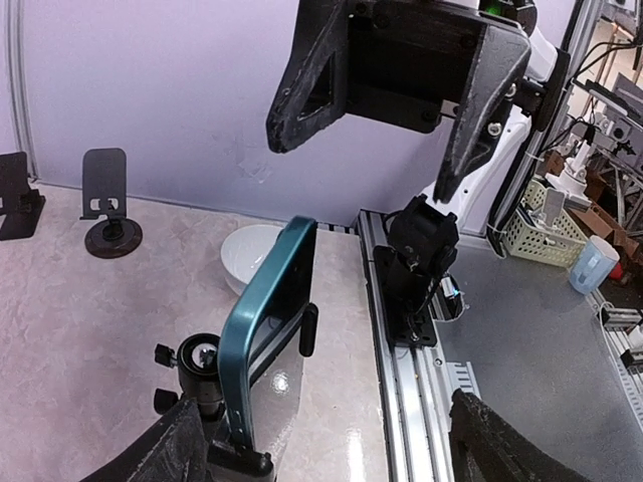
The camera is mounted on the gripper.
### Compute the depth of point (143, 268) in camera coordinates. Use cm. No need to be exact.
45

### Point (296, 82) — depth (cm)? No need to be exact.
12

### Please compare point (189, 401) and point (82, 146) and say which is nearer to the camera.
point (189, 401)

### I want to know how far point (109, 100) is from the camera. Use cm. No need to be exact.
53

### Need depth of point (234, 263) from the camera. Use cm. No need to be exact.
44

